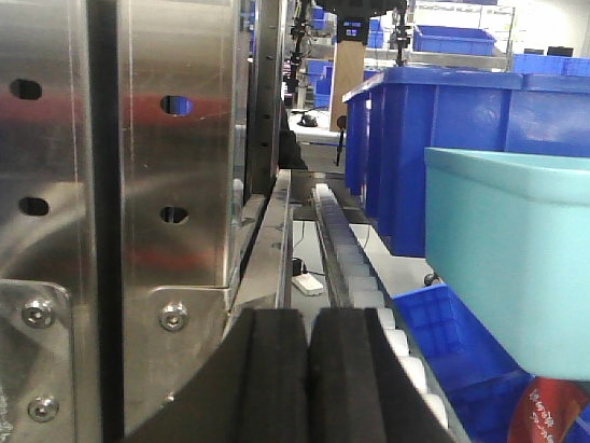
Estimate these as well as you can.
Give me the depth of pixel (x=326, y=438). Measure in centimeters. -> roughly 7.4 cm
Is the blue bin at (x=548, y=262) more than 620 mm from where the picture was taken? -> no
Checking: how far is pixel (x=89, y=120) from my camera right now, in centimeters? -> roughly 21.5 cm
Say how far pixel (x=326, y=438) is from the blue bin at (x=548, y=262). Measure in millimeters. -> roughly 234 mm
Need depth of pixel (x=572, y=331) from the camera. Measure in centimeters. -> roughly 29.1 cm
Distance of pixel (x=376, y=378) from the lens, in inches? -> roughly 3.4 in
